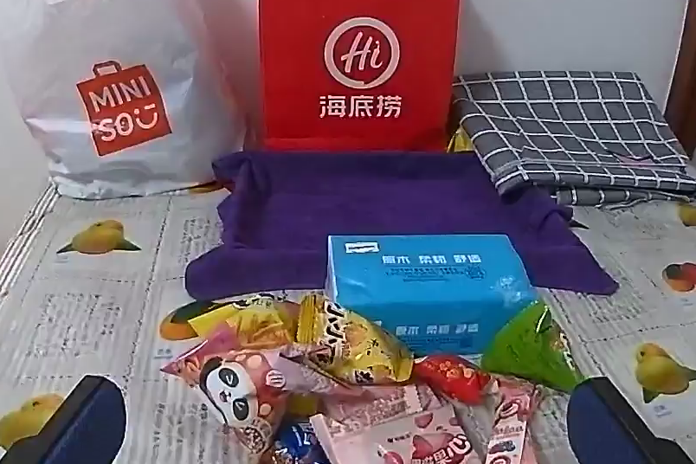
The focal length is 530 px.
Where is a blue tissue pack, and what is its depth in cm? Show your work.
Position in the image: (441, 293)
Opposite edges: (329, 295), (537, 294)
Size in the image = √((537 − 329)² + (295 − 294)²) = 208 px
Physical size ≈ 15.7 cm
Depth = focal length × physical size ÷ size in the image = 530 × 15.7 ÷ 208 = 40.0 cm
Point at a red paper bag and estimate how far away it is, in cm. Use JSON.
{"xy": [358, 28], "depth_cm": 55.7}
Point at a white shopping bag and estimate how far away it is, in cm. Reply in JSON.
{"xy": [113, 74], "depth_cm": 50.7}
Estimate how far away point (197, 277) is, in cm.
44.2
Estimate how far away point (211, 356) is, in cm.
32.4
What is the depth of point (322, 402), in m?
0.324
